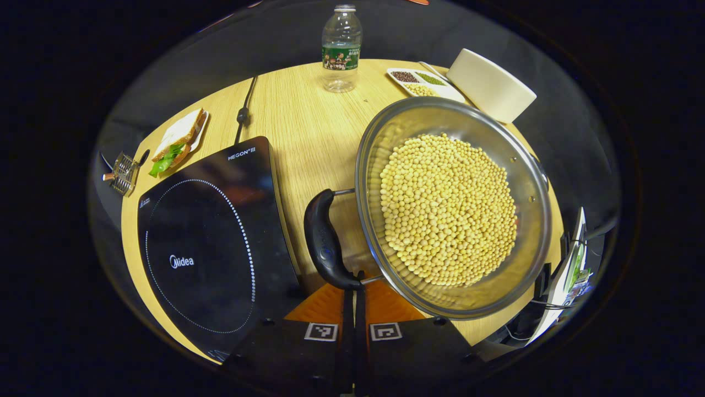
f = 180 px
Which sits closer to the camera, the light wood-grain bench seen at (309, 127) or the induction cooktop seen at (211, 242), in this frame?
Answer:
induction cooktop
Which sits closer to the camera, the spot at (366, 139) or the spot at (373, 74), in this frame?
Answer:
spot at (366, 139)
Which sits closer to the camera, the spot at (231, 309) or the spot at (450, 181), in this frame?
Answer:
spot at (231, 309)
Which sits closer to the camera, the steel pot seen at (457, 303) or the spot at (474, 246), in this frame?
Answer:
steel pot seen at (457, 303)
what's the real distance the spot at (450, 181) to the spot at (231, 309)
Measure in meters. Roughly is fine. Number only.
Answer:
0.27
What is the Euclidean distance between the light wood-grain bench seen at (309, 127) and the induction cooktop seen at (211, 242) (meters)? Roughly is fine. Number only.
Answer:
0.20
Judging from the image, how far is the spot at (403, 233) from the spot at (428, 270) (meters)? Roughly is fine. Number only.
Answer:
0.05
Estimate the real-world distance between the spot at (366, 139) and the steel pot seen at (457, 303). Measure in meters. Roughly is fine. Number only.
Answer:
0.18
